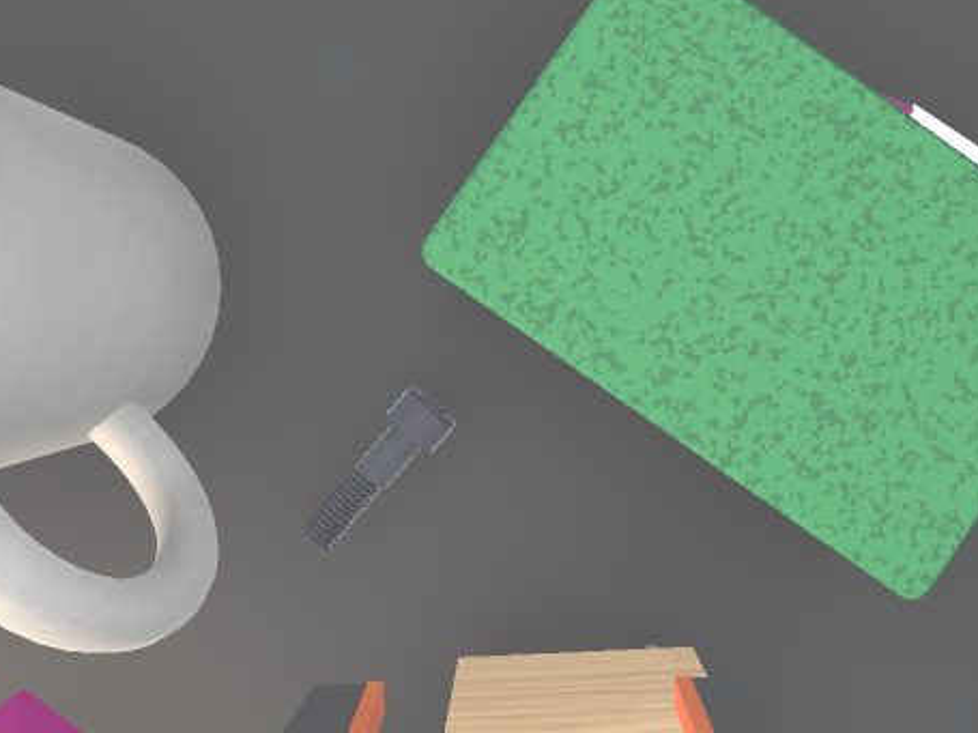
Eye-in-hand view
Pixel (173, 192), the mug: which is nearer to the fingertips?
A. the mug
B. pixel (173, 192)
A

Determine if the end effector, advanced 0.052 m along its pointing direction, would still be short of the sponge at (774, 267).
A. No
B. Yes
A

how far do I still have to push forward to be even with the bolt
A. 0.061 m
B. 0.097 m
A

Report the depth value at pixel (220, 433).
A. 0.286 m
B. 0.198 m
B

